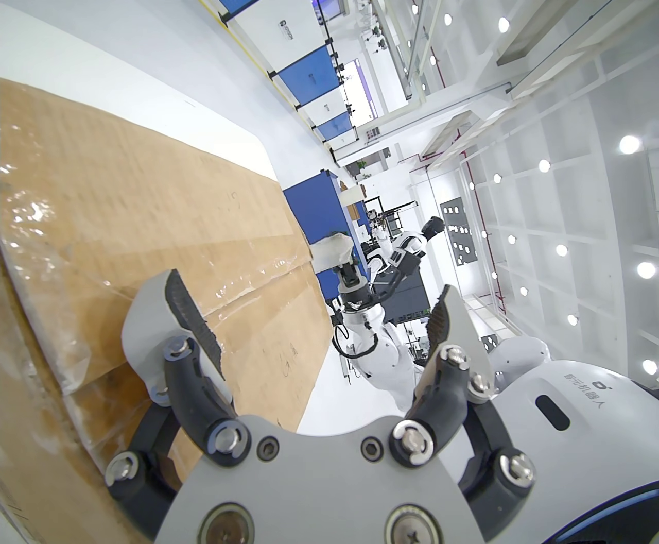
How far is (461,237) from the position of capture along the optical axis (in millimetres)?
7270

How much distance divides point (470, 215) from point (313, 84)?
5581mm

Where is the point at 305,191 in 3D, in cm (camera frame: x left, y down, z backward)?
(7.5, -44.1, -124.0)

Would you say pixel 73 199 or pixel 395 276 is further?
pixel 395 276

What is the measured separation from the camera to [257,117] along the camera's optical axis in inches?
113.04

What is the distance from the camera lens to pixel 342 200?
123.5 centimetres

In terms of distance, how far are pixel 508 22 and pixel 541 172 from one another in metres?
2.74

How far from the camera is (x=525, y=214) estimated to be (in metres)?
5.45

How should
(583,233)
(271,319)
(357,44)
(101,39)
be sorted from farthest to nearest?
(357,44)
(583,233)
(101,39)
(271,319)

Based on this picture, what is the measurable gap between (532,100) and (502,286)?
474.6 cm

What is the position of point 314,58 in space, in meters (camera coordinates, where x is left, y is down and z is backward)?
(0.090, -3.498, -3.749)

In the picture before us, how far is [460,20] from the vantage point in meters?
4.47

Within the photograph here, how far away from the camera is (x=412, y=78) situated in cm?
569.2

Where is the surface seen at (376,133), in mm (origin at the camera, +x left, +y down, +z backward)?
(-1409, -3664, -6075)

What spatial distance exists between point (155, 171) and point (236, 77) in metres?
3.40

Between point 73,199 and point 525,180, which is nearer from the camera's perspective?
point 73,199

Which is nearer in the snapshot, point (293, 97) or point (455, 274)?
point (293, 97)

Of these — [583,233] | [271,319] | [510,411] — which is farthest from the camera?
[583,233]

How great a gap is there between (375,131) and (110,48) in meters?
6.03

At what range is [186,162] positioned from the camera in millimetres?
168

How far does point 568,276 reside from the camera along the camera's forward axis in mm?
4811

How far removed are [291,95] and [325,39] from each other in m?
1.16

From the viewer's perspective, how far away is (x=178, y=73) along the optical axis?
166.8 centimetres
